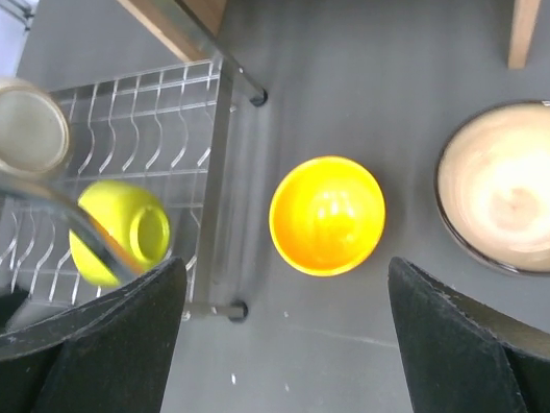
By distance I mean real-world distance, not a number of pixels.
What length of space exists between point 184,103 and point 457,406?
53.9cm

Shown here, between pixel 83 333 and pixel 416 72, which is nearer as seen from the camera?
pixel 83 333

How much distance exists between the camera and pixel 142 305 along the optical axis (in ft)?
0.349

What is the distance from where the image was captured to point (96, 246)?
10.87 inches

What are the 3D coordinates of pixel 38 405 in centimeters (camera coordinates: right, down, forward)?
(-3.7, 3.1, 6.4)

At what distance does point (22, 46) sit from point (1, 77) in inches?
13.71

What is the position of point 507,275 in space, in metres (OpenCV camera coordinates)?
(0.207, 0.062, 0.349)

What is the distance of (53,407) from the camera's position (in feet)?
0.223

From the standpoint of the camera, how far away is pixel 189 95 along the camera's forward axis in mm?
566

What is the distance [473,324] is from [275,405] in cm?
37.0

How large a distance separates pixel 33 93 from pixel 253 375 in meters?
0.429

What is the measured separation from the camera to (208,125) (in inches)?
21.13

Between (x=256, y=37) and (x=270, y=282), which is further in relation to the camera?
(x=256, y=37)

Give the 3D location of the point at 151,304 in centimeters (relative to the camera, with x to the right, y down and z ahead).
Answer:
(-3.4, 2.7, 11.4)

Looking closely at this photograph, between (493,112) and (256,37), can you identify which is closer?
(493,112)

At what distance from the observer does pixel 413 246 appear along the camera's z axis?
15.36 inches

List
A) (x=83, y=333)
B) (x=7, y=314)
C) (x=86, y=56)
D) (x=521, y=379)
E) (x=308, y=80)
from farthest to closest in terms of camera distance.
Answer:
1. (x=86, y=56)
2. (x=308, y=80)
3. (x=7, y=314)
4. (x=83, y=333)
5. (x=521, y=379)

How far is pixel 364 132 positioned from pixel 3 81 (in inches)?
16.61

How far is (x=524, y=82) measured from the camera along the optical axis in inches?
15.15

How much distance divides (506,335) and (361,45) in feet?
1.488

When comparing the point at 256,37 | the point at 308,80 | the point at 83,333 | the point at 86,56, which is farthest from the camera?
the point at 86,56

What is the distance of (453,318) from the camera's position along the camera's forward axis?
0.088m

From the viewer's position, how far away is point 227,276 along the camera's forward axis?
46.8cm
